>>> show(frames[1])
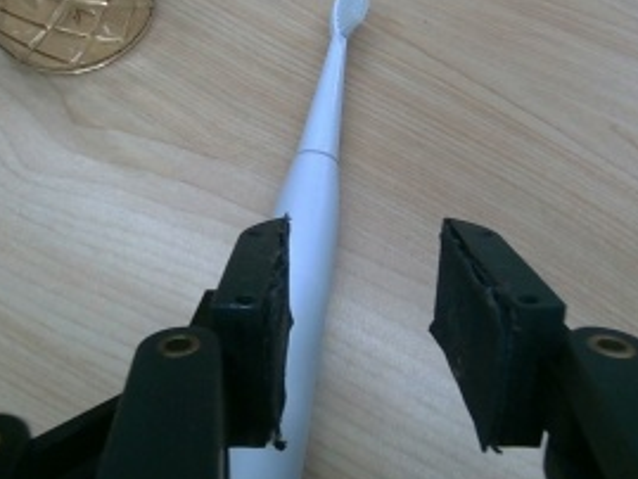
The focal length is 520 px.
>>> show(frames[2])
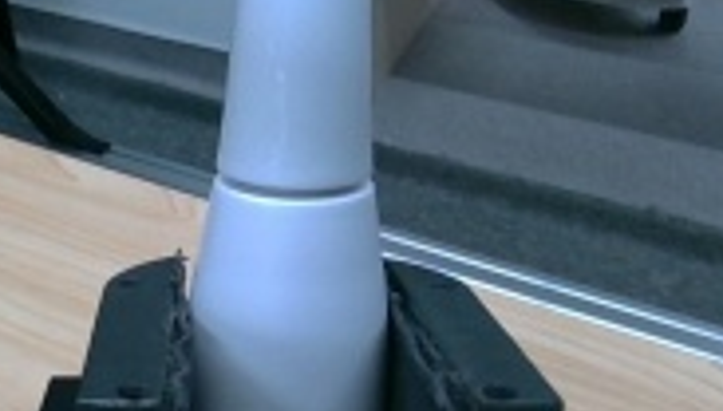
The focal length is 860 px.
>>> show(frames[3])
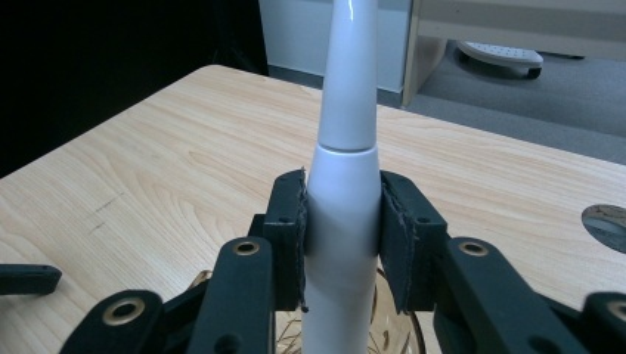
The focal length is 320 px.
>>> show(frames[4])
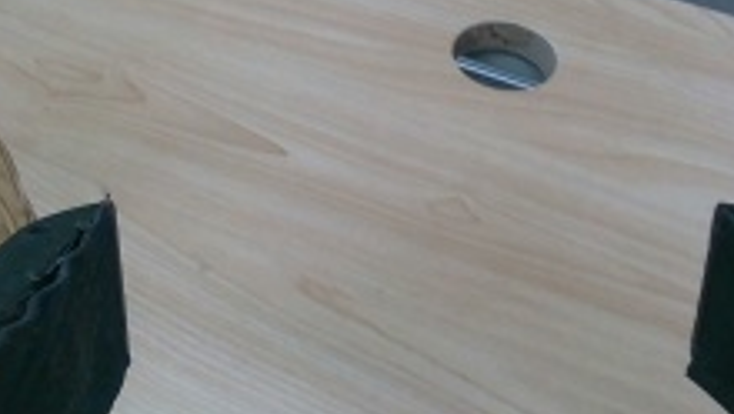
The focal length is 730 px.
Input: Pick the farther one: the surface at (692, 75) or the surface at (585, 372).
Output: The surface at (692, 75) is the farther one.
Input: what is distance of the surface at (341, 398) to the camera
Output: Depth: 24.0 centimetres.
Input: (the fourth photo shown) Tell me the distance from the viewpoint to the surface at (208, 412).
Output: It's about 23.4 centimetres away.
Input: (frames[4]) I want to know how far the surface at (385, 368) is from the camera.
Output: 24.6 centimetres from the camera.
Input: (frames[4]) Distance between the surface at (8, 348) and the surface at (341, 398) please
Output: About 18.3 centimetres.
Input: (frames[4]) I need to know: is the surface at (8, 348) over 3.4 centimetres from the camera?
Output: yes
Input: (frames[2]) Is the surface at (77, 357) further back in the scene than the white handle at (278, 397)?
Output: yes
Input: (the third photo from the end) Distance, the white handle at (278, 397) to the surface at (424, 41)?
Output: Best guess: 168.4 centimetres.
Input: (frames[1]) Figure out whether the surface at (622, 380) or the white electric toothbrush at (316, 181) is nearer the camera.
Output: The surface at (622, 380) sits closer.
